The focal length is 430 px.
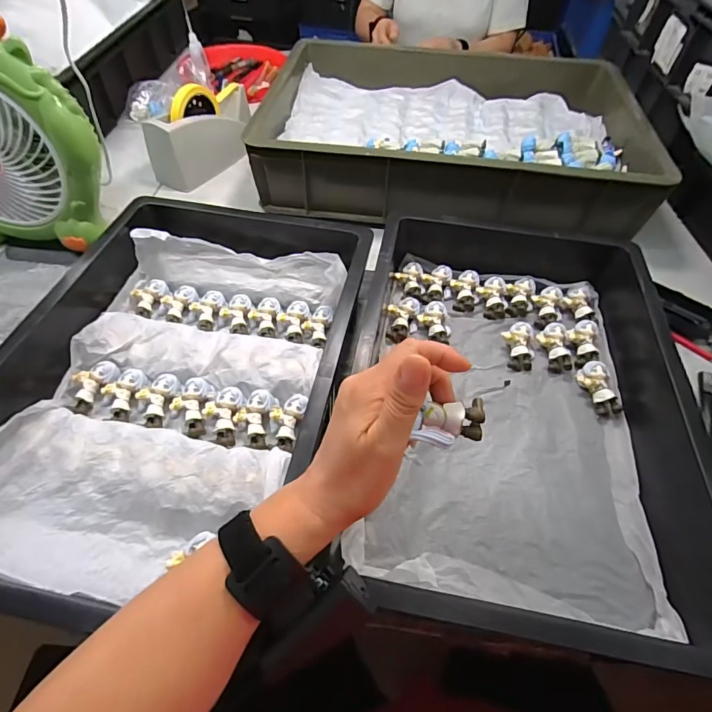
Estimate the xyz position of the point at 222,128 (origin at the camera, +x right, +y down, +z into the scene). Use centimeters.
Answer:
(-21.9, -37.5, 70.3)

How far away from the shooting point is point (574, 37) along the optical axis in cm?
164.7

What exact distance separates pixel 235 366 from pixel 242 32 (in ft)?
6.756

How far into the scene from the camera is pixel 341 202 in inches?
25.00

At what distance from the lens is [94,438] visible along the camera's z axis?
0.387m

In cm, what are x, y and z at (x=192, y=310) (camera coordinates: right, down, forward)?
(-19.4, -5.4, 50.7)

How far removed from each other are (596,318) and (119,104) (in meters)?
0.890

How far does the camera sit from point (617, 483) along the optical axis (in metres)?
0.420

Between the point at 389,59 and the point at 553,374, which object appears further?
the point at 389,59

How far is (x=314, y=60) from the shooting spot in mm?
793

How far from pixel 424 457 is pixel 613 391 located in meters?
0.237

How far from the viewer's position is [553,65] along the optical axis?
30.09 inches

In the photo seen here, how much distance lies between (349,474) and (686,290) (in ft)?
1.977

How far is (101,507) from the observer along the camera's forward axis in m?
0.363

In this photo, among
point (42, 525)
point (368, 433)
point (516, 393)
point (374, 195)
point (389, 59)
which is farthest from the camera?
point (389, 59)

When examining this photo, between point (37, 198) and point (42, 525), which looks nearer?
point (42, 525)

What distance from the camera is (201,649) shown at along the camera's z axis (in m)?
0.218

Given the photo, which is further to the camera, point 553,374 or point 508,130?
point 508,130

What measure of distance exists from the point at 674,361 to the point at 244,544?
42.7 cm

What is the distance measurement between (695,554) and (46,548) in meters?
0.529

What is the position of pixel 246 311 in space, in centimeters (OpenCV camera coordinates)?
(-12.9, -5.3, 50.6)

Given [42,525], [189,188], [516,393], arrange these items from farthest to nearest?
[189,188] → [516,393] → [42,525]

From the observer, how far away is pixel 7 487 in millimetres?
360
